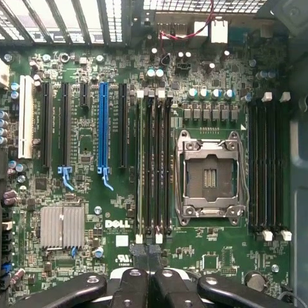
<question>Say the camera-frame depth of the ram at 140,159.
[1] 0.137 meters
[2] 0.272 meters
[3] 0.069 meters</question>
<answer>[2] 0.272 meters</answer>
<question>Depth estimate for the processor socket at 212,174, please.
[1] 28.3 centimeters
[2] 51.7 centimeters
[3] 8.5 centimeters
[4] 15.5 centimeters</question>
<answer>[1] 28.3 centimeters</answer>
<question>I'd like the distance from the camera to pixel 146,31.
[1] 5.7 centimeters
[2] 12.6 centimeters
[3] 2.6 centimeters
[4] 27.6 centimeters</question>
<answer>[4] 27.6 centimeters</answer>
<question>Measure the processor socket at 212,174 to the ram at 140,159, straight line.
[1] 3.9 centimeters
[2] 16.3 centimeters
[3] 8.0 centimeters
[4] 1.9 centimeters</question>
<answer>[3] 8.0 centimeters</answer>
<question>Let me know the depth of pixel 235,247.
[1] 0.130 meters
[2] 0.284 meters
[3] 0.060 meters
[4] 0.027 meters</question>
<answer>[2] 0.284 meters</answer>
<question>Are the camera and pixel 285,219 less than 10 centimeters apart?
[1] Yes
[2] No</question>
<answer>[2] No</answer>
